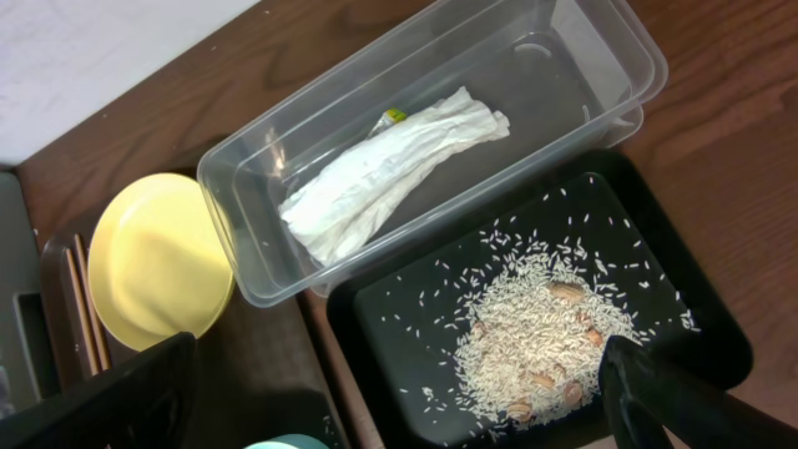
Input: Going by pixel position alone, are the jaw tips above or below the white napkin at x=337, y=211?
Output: below
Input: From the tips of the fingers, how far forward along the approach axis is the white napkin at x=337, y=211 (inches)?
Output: approximately 9.8 in
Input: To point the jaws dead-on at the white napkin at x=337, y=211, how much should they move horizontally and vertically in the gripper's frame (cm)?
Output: 5.2 cm to the left, 6.5 cm down
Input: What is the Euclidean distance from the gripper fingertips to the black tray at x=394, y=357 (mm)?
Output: approximately 283 mm
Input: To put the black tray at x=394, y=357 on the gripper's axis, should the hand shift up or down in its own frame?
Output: down
